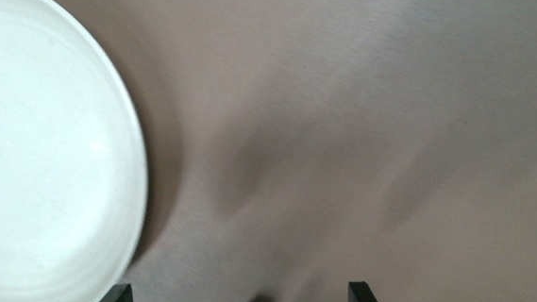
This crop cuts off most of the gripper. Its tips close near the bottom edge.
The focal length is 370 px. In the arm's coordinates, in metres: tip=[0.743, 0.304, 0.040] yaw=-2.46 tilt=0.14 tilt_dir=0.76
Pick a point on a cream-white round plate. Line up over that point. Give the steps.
Cream-white round plate: at (54, 175)
Where the gripper would land: (255, 252)
Error right in the image ≈ -0.115 m
Error up in the image ≈ 0.044 m
Image right, in the arm's axes = (cos(yaw), sin(yaw)) = (cos(-2.46), sin(-2.46)) = (-0.777, -0.630)
Image up, in the arm's axes = (-sin(yaw), cos(yaw)) = (0.630, -0.777)
Move = error right · image right + error up · image up = -0.115 · (-0.777, -0.630) + 0.044 · (0.630, -0.777) = (0.117, 0.038) m
Goal = tip + move = (0.743, 0.304) + (0.117, 0.038) = (0.860, 0.342) m
Distance to move = √(0.117² + 0.038²) = 0.123 m
Lined up before moving (within 0.02 m)? 0.123 ≥ 0.02, so no
